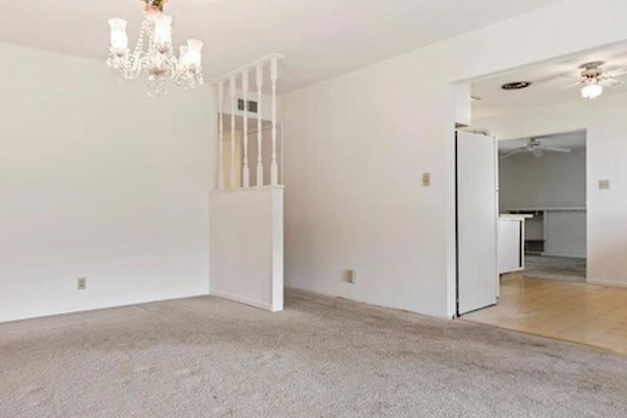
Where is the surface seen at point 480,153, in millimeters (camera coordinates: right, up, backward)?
(1597, 536, -4521)

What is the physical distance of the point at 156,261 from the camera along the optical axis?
4773mm

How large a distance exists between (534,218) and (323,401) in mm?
9174

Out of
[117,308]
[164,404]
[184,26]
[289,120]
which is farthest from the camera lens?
[289,120]

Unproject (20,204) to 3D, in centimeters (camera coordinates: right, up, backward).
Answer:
(-258, 4, -390)

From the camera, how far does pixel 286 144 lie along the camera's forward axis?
19.0 ft

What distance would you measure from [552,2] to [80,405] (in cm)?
388

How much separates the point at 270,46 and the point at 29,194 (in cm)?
253

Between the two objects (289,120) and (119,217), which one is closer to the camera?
(119,217)

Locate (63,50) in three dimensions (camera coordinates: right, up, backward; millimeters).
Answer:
(-2285, 1448, -4062)

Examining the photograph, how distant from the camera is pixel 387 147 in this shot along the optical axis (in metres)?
4.53

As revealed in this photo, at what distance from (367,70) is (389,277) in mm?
2099

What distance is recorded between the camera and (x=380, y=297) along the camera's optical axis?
4591 millimetres

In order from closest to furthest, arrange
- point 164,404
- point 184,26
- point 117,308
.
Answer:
point 164,404 < point 184,26 < point 117,308

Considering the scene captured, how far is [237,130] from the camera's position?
613 cm

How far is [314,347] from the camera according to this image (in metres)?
3.14

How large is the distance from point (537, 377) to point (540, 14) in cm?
253

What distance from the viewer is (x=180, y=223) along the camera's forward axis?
497 cm

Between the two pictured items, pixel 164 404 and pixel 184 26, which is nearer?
pixel 164 404

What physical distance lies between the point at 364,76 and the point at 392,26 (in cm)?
103

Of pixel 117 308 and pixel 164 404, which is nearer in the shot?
pixel 164 404

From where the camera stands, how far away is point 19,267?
3893mm

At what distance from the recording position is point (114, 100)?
4489mm
